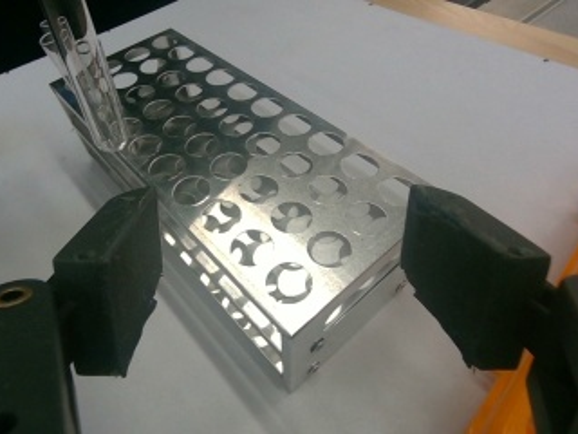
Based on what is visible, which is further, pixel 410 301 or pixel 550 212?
pixel 550 212

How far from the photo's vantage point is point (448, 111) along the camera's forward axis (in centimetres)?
34.3

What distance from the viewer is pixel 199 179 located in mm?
195

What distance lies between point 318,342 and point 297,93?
255 mm

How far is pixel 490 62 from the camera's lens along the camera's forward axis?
1.274 feet

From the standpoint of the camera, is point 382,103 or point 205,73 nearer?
point 205,73

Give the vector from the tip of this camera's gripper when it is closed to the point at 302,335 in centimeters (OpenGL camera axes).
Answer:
(0.6, -4.0, -4.1)

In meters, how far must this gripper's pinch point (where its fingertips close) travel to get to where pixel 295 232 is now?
0.061

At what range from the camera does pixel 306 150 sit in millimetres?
205

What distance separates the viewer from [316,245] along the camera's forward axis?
17.0 centimetres

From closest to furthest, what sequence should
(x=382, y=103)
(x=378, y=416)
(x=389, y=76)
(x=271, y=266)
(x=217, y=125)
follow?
(x=271, y=266) → (x=378, y=416) → (x=217, y=125) → (x=382, y=103) → (x=389, y=76)

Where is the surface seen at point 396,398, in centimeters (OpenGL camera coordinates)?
(5.3, -9.0, -20.0)

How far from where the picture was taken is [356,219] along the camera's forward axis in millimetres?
178

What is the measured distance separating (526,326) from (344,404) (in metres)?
0.143

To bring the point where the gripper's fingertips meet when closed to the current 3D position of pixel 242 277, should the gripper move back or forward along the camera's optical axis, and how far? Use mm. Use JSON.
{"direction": "forward", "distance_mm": 48}

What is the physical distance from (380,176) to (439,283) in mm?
110

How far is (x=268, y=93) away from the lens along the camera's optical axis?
0.239m

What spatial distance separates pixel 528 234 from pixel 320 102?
0.192 meters

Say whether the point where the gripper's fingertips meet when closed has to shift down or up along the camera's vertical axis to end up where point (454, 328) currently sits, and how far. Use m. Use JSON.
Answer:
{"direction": "down", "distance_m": 0.017}

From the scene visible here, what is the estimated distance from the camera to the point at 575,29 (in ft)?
5.891

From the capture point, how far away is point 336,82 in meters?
0.374

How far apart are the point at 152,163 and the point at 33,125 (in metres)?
0.224

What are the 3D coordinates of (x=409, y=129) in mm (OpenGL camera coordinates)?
(97, 72, -329)

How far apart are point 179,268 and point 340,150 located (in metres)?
0.123

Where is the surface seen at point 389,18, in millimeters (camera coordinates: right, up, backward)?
(112, 223, -452)

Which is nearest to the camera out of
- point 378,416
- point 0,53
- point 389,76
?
point 378,416

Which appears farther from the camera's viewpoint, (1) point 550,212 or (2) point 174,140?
(1) point 550,212
